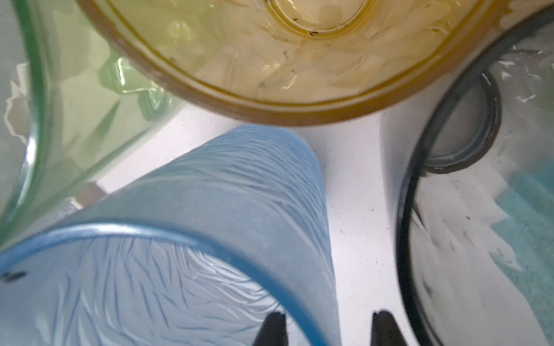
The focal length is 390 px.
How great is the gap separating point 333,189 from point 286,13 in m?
0.09

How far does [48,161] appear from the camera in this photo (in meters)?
0.08

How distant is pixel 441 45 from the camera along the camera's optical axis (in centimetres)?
6.2

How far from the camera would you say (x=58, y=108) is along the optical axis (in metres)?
0.08

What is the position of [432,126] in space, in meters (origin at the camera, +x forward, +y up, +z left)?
(0.063, 0.007, -0.026)

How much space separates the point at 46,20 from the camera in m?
0.07

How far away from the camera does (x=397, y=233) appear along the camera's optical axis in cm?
7.0

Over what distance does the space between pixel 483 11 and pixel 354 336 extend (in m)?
0.21

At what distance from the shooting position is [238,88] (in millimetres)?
70

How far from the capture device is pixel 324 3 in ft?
0.62

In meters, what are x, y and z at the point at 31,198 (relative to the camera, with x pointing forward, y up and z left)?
(0.080, -0.003, 0.043)

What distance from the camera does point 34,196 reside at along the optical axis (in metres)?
0.08

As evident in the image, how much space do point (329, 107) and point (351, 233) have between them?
0.17 metres

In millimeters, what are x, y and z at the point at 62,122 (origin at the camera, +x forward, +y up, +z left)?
(80, 10, 39)

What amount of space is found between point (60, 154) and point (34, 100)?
0.044 ft

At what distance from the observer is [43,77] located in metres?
0.07
